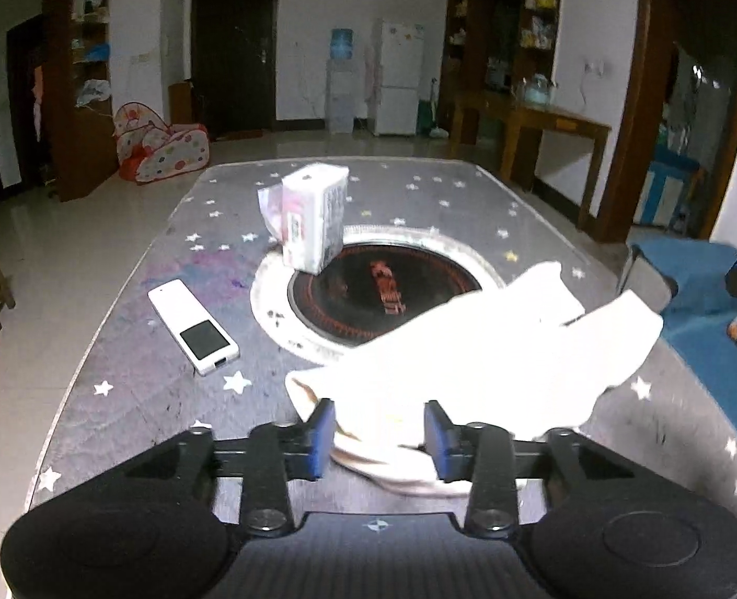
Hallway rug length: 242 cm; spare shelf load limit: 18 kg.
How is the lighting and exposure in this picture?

The room is dimly lit, while the white cloth looks overexposed.

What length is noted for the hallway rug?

242 cm

Is the round black cooktop @ x=383, y=286 nearer to the camera than the white remote @ x=192, y=325, or the other way round?

the white remote

Judging from the image, how far is the star-patterned table @ x=210, y=239 from the round black cooktop @ x=383, y=286? Round it.

approx. 11 inches

The tissue pack @ x=315, y=218 further away than the white garment @ x=482, y=354? (yes/no)

yes

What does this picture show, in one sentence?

It shows a gripper's view of a star-patterned table with a few household items on it, inside a home.

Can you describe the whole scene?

A black gripper faces a long grey table with a star pattern, on which lie a crumpled white cloth, a white remote-like device and an upright pack. A dark round panel with a pale ring is in the middle of the table. Behind it is a room with a fridge, a water dispenser, a dark door and a wooden side table.

